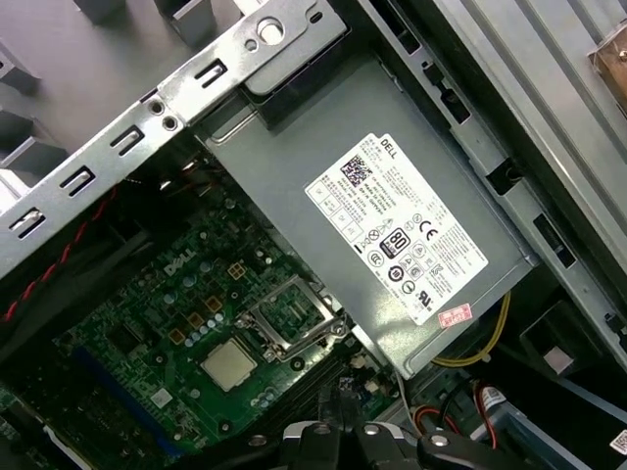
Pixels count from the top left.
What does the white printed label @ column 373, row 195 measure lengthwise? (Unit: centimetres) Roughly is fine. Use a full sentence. The true length of the white printed label @ column 373, row 195, not its pixel size, is 8 centimetres.
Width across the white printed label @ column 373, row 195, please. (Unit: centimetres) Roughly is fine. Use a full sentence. The true width of the white printed label @ column 373, row 195 is 4 centimetres.
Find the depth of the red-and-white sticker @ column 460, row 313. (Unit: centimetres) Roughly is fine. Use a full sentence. The red-and-white sticker @ column 460, row 313 appears at a camera distance of 17 centimetres.
